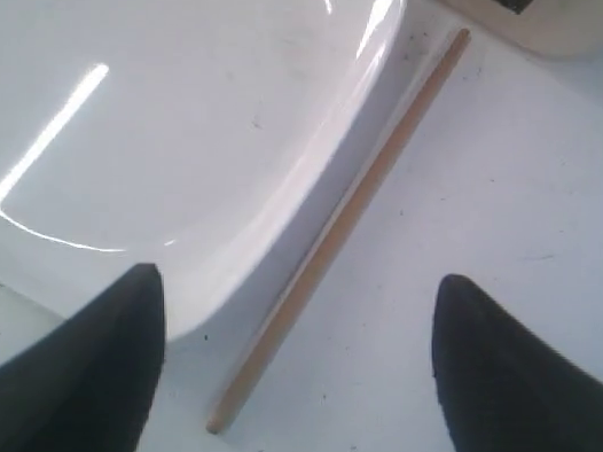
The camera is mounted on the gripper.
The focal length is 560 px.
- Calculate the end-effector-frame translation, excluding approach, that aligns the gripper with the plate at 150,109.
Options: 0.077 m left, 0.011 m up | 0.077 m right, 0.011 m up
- 0.077 m left, 0.011 m up
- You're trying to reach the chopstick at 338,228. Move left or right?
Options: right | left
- right
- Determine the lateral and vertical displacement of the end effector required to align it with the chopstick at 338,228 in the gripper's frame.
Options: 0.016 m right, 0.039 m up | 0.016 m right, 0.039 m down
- 0.016 m right, 0.039 m down
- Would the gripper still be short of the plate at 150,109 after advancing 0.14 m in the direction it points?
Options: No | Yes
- Yes
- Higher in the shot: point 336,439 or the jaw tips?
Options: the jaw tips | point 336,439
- the jaw tips
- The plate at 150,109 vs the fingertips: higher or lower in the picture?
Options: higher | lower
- higher
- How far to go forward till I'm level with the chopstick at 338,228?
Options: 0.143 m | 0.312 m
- 0.143 m
